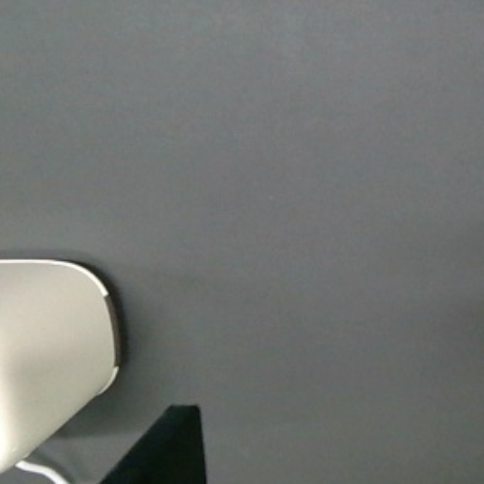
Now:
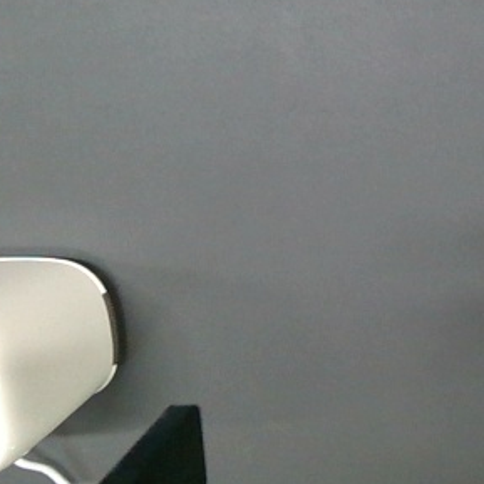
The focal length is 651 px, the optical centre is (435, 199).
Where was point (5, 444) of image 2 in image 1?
[7, 446]
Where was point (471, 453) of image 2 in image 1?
[471, 455]
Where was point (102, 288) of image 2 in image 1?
[104, 291]
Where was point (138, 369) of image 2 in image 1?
[139, 371]
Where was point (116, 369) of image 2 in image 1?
[117, 371]
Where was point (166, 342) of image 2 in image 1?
[167, 344]
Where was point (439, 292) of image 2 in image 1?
[440, 294]
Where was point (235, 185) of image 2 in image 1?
[236, 187]
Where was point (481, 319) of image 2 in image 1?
[482, 321]
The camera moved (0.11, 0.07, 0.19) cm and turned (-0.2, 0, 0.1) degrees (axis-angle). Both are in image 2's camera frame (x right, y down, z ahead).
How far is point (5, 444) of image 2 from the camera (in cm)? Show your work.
In image 1: (7, 446)
Lens distortion: too large to triangulate
Depth ≈ 45.1 cm
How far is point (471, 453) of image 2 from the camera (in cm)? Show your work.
In image 1: (471, 455)
Lens distortion: small
Without the rotation = (471, 455) rotated by (0.2, 0, -0.1) degrees = (471, 452)
Parallax in y = 452 - 453 = -1 px, too small to triangulate
Depth ≈ 61.7 cm
